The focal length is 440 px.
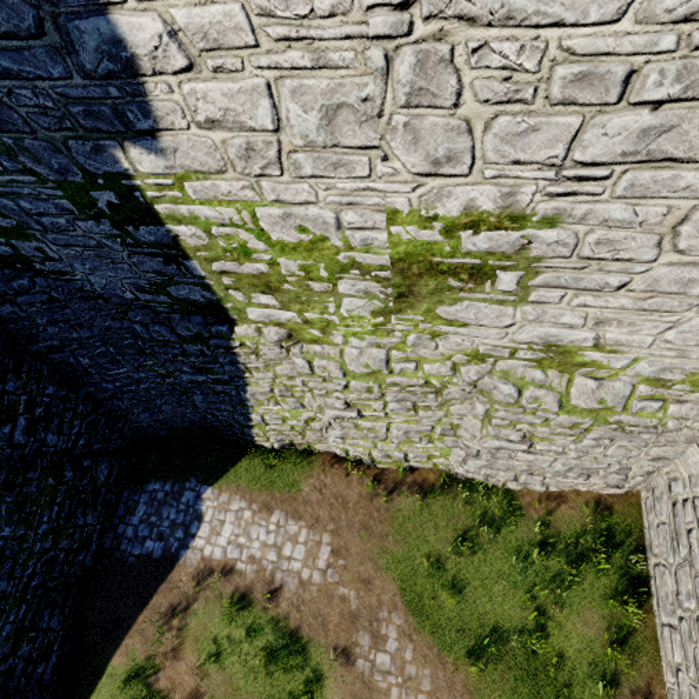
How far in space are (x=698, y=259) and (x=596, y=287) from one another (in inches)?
41.6

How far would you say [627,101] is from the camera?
11.6 feet

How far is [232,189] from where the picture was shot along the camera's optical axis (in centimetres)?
523

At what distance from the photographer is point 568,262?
5.44 metres

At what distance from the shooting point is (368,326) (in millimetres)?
7898

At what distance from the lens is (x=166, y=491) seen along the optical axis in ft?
43.0

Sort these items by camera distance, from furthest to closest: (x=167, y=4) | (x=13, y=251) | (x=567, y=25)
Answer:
(x=13, y=251)
(x=167, y=4)
(x=567, y=25)

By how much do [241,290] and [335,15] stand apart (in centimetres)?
488

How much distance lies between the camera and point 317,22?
3.30m

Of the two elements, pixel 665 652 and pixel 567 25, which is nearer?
pixel 567 25

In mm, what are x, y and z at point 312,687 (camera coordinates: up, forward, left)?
(-7874, 11015, 915)

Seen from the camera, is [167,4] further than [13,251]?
No

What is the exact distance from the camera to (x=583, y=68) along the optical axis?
3.33 m

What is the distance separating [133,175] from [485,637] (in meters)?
11.9

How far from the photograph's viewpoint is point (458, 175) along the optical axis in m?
4.49

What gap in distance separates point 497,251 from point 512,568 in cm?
893

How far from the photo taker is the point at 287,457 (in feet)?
43.0

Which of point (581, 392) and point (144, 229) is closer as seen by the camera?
point (144, 229)

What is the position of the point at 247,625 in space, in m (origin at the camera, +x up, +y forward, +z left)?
(-6.84, 11.53, 2.59)

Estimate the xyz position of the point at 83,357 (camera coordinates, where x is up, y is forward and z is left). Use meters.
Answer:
(-0.17, 10.51, 6.50)

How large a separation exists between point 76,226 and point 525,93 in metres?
6.49

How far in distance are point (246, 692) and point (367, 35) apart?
13537mm

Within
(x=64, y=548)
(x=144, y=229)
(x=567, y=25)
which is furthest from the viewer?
(x=64, y=548)
